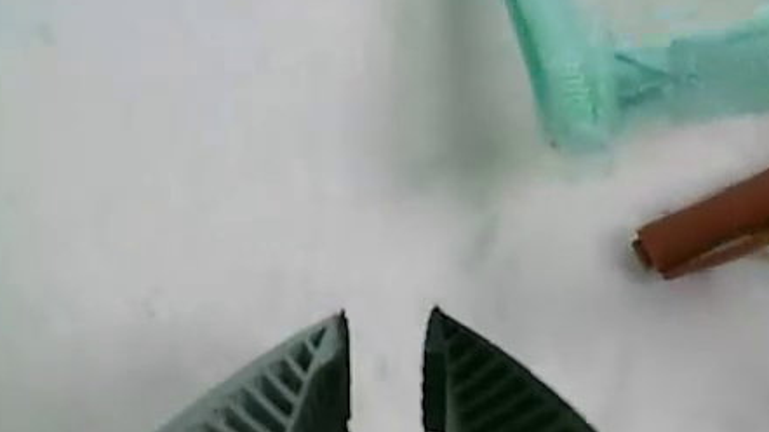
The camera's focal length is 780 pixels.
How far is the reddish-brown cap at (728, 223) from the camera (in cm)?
16.5
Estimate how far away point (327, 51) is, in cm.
21.8
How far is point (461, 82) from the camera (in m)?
0.21
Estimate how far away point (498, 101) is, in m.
0.20
